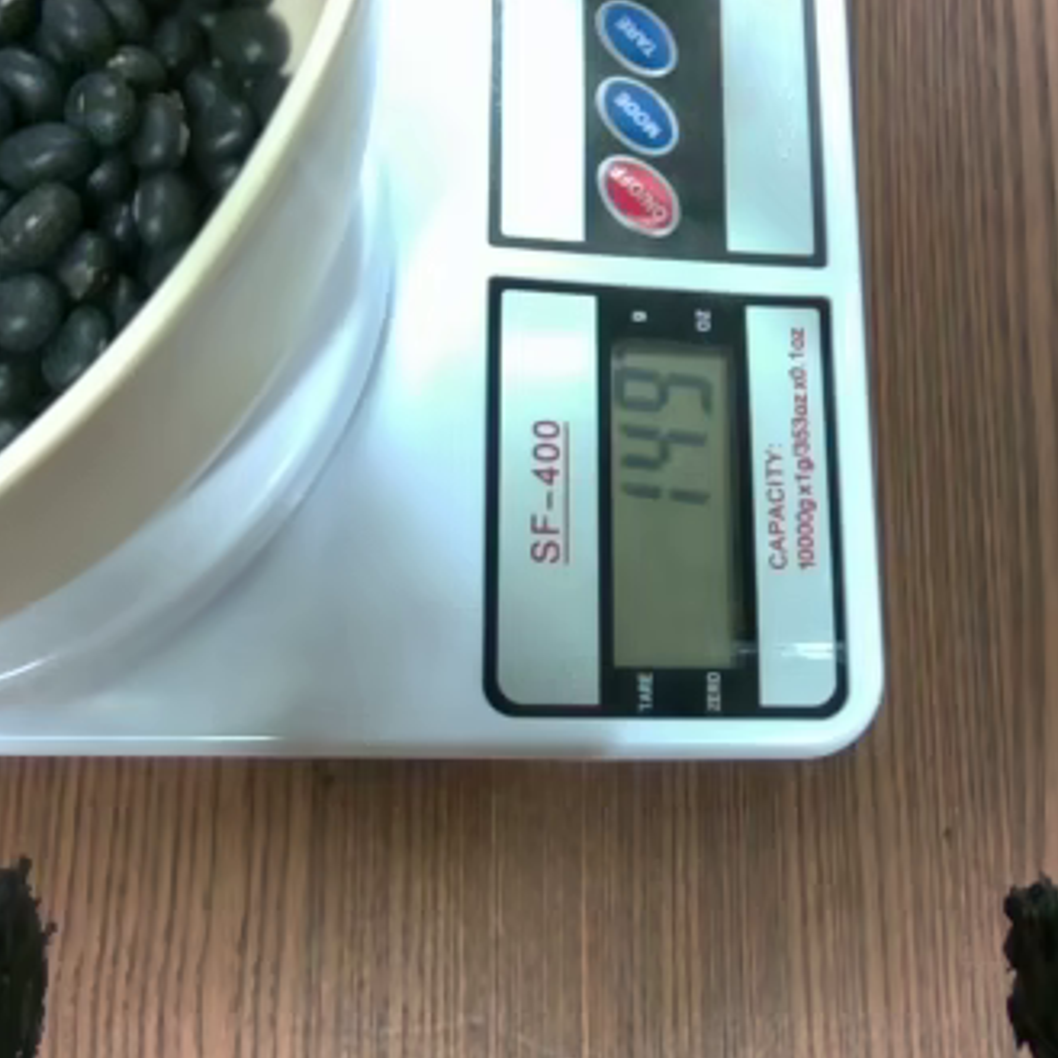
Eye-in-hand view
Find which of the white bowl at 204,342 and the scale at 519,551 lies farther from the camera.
scale
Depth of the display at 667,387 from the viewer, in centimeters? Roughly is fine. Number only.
16
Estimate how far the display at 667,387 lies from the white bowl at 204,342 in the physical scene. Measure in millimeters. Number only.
94
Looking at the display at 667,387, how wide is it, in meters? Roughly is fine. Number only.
0.02
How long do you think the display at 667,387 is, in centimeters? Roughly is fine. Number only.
5
